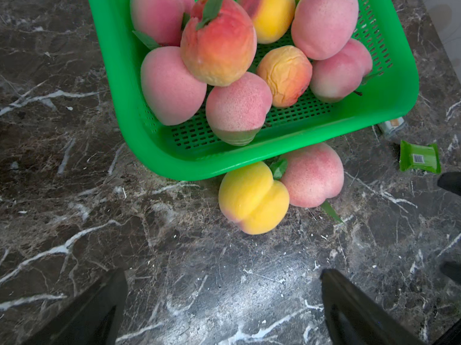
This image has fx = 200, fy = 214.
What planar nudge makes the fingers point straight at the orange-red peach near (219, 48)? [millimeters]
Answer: left: 2, then up: 92
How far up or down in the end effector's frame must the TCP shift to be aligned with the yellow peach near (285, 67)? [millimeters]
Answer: up: 74
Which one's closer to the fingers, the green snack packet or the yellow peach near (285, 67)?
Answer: yellow peach
